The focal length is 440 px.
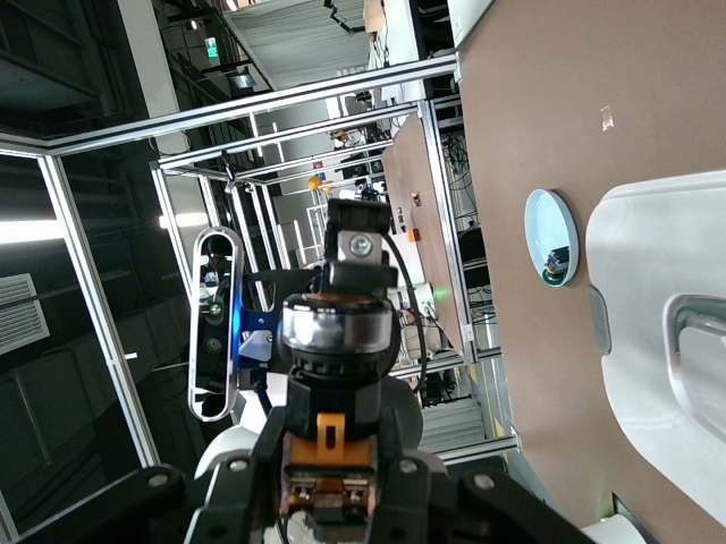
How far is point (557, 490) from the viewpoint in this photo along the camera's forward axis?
3.576 ft

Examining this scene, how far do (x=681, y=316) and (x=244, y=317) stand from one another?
0.953 ft

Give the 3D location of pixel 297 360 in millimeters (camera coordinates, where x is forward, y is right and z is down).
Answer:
(139, -22, 28)

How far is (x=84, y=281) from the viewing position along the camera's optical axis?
49.02 inches

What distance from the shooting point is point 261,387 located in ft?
1.00

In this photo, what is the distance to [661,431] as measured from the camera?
328 millimetres

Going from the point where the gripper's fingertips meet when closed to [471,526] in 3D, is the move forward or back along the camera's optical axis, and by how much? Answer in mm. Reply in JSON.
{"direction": "back", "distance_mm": 60}

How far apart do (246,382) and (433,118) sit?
1712mm

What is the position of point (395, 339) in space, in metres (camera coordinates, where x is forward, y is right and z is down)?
(0.178, 0.012, 0.027)

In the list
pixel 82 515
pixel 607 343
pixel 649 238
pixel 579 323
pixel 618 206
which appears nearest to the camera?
pixel 82 515

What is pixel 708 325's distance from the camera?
0.870 feet

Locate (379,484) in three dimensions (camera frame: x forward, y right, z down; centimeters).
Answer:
(12.9, 0.4, 6.2)

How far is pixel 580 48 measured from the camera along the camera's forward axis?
608mm

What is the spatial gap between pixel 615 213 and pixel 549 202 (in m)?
0.46

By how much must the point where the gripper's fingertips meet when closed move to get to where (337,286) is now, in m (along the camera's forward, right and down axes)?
(0.004, 0.000, -0.055)

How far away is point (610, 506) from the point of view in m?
0.81

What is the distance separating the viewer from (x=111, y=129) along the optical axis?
3.852 feet

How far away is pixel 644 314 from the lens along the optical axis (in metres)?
0.33

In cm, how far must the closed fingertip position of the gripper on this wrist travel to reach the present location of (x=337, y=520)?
3.8

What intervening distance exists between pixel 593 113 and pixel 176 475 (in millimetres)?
677

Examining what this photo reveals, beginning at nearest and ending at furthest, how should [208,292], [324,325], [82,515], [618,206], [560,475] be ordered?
[82,515], [324,325], [208,292], [618,206], [560,475]

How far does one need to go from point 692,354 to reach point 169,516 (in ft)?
1.03

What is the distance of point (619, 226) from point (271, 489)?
31.9 cm

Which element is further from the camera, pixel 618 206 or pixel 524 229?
pixel 524 229

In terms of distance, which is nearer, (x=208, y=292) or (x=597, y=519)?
(x=208, y=292)

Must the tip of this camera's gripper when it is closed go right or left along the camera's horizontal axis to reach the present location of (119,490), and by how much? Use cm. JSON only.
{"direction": "left", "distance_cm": 4.9}

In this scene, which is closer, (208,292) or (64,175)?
(208,292)
